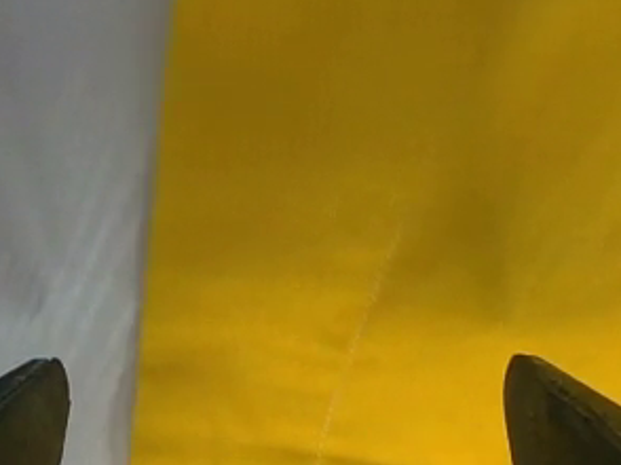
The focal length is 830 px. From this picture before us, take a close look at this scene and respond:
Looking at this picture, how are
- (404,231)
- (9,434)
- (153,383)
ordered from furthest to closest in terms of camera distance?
(153,383) > (404,231) > (9,434)

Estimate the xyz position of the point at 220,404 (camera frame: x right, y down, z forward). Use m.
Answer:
(-0.019, 0.036, 0.169)

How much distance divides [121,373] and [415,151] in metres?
0.077

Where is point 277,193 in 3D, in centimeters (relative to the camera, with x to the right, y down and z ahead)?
(-0.5, -0.6, 13.4)

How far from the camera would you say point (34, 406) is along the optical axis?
12.7 cm

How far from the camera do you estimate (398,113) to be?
12.5cm

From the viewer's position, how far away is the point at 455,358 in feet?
0.529

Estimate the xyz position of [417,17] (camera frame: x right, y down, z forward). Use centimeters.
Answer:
(1.4, -2.9, 11.5)

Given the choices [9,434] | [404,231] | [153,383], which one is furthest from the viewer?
[153,383]

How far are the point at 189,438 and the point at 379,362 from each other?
0.153 feet

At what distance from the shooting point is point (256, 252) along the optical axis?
5.61 inches

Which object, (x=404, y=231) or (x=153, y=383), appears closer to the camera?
(x=404, y=231)

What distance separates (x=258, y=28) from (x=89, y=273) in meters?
0.057

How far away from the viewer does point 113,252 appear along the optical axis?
0.473 ft

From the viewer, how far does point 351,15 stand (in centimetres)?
11.5

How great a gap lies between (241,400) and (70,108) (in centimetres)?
7.2

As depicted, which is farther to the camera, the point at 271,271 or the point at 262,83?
the point at 271,271

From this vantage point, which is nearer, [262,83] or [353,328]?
[262,83]

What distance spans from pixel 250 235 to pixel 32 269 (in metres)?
0.041

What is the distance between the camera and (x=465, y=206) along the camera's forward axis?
0.449 feet

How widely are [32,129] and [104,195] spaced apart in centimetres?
1.6

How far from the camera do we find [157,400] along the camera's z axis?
0.552 ft

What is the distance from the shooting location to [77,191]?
0.443ft
